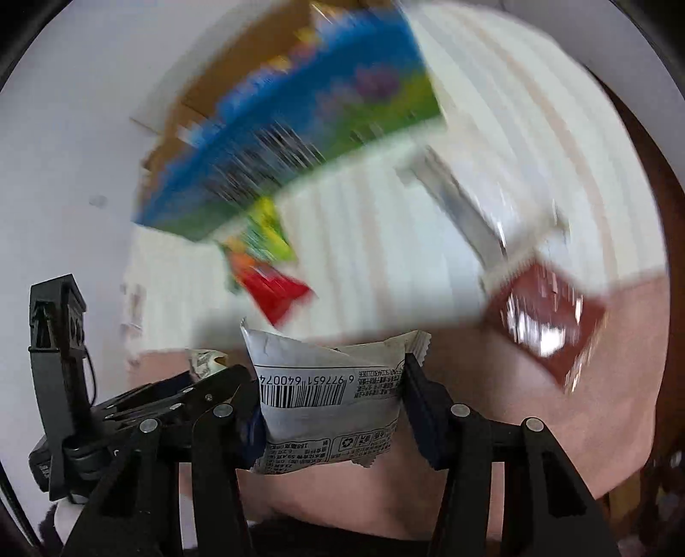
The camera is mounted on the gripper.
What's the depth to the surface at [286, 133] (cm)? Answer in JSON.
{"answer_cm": 19.4}

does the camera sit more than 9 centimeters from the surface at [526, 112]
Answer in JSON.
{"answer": true}

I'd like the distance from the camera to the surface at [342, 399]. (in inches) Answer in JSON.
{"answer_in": 3.5}

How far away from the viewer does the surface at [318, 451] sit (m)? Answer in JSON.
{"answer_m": 0.092}

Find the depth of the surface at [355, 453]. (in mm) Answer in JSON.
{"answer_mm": 101}

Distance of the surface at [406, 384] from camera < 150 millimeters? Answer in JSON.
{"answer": true}

